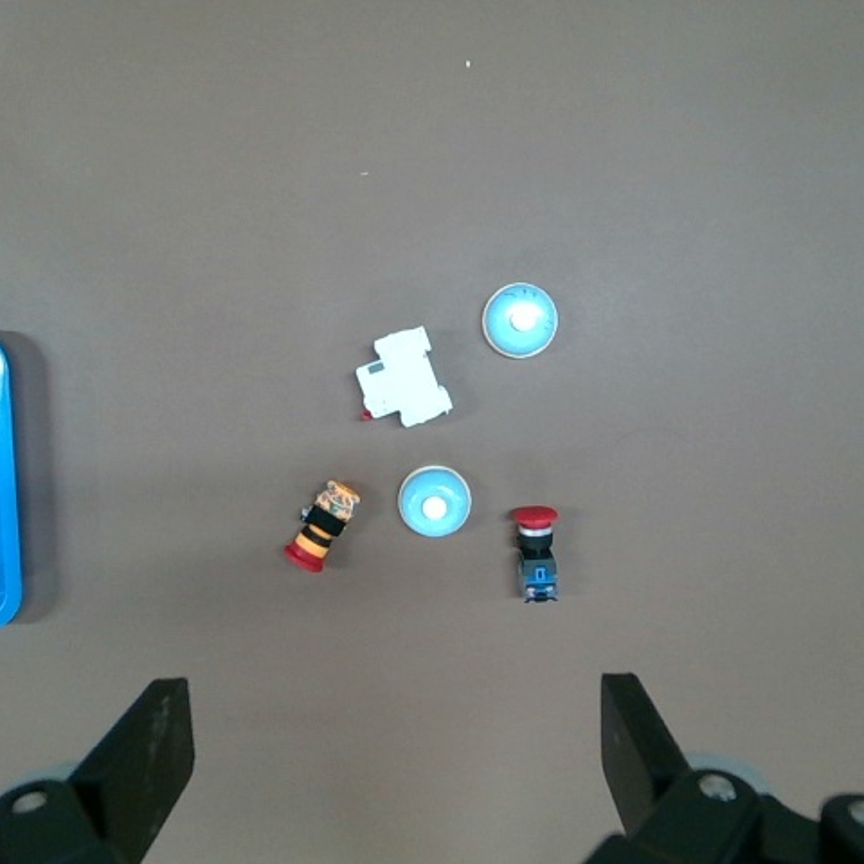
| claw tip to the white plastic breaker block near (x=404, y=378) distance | 43 centimeters |
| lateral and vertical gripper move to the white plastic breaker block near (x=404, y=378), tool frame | left by 2 centimeters, up by 6 centimeters |
